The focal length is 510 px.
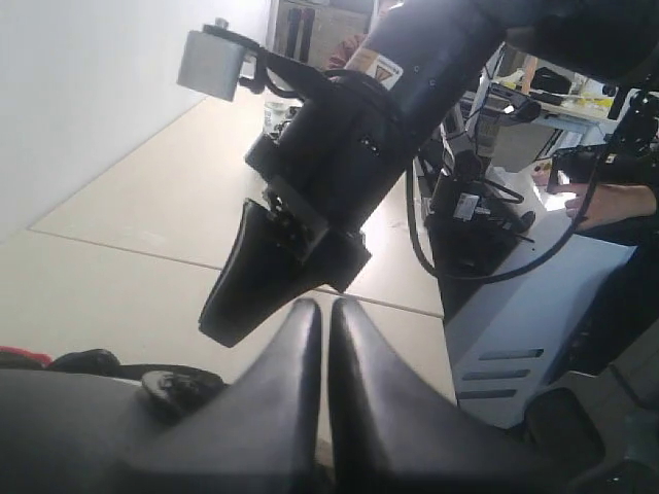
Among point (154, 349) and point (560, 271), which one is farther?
point (560, 271)

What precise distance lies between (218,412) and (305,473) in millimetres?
22

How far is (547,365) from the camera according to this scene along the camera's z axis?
4.515ft

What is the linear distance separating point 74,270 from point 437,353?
0.536 meters

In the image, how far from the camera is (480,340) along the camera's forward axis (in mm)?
1350

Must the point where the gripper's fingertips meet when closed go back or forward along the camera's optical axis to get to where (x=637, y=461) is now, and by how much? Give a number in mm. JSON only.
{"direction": "forward", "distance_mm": 269}

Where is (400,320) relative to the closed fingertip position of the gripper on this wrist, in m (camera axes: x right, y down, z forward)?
(0.110, 0.115, 0.658)

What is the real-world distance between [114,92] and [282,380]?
101.5 cm

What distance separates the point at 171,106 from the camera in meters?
1.268

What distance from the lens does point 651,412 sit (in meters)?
0.402

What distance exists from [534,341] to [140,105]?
3.682ft

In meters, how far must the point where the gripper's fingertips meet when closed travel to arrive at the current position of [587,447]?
0.393

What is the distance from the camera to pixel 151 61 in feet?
3.617

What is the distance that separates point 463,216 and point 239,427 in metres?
1.059

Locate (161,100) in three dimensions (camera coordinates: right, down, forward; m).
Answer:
(-0.390, -0.294, 1.202)

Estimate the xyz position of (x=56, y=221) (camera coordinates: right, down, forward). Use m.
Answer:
(-0.446, -0.005, 0.844)

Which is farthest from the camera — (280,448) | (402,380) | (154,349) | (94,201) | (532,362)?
(532,362)

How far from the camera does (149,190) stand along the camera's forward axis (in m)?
0.987

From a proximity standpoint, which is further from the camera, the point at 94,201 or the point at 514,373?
the point at 514,373

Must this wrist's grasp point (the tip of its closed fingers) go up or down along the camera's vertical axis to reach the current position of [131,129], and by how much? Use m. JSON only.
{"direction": "up", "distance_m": 0.234}

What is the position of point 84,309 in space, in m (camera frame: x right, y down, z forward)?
(-0.322, 0.112, 0.681)

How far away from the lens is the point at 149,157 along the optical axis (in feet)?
3.677

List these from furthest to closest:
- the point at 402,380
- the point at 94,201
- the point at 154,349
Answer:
the point at 94,201 → the point at 154,349 → the point at 402,380

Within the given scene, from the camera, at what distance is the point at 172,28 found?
1.178 m

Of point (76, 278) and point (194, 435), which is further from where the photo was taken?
point (76, 278)

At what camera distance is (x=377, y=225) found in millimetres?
1042

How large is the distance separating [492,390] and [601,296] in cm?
40.7
